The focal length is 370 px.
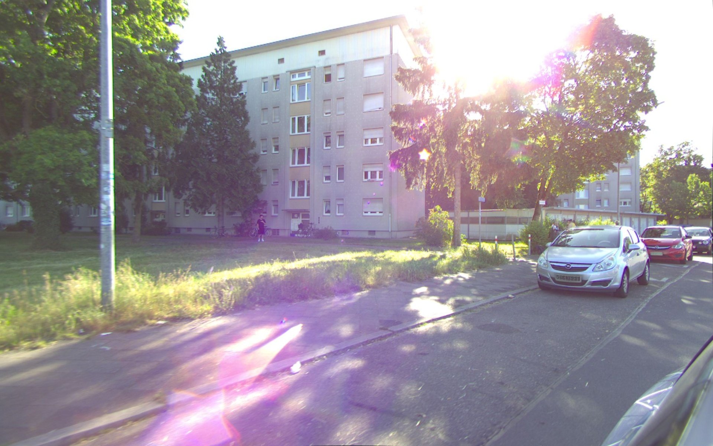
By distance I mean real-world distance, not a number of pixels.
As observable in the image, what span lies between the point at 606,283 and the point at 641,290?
5.38 feet

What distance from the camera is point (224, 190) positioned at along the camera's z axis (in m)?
28.2

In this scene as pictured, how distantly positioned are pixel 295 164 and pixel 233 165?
6002mm

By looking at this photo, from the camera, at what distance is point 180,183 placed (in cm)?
2675

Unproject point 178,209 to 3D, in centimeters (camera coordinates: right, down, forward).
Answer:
(-1729, -87, 3678)

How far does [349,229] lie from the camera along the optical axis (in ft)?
96.9

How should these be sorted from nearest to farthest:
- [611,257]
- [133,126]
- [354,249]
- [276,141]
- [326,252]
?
[611,257] → [326,252] → [354,249] → [133,126] → [276,141]

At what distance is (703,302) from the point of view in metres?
6.94

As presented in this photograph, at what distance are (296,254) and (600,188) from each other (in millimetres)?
68425

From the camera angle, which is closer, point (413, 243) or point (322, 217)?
point (413, 243)

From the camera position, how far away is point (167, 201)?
37.0 meters

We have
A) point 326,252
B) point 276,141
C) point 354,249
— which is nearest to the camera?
point 326,252

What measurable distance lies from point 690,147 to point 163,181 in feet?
266

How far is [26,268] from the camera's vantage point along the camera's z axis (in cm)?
1084

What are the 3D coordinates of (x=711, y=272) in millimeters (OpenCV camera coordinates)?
(10951, 1575, 11211)

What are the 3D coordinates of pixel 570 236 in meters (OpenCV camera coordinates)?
(5.78, 0.44, 9.73)

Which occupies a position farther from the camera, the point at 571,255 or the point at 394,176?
the point at 394,176

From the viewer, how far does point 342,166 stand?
99.0ft

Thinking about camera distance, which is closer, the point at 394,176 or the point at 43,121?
the point at 43,121

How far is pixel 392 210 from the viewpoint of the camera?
28058 mm

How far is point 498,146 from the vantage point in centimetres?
1781

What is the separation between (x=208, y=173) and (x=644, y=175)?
70.1m

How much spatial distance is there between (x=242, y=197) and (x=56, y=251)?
13.3 meters
